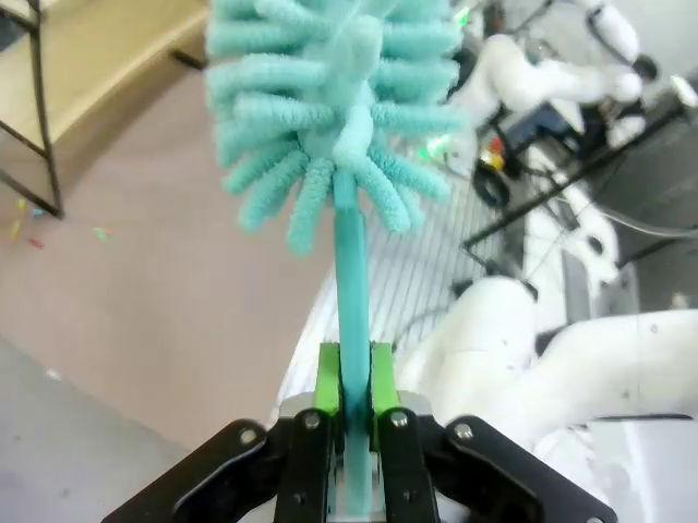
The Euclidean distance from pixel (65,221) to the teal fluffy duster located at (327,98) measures 53 centimetres.
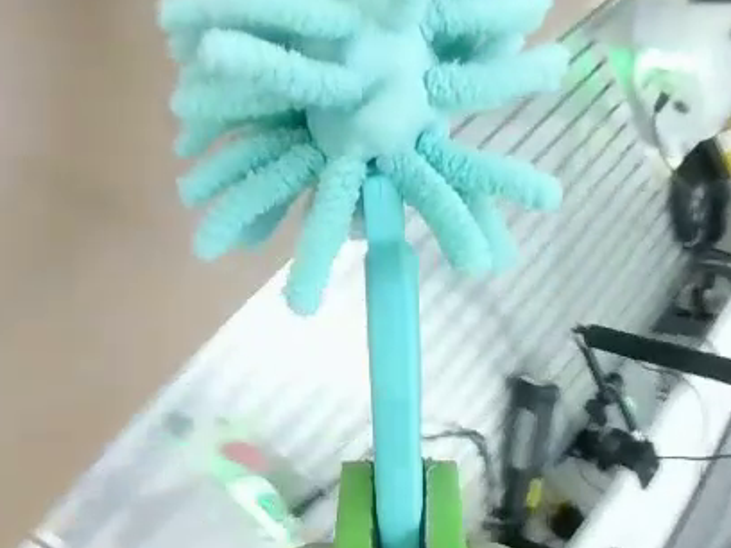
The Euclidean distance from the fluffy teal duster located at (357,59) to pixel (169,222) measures 25 centimetres.
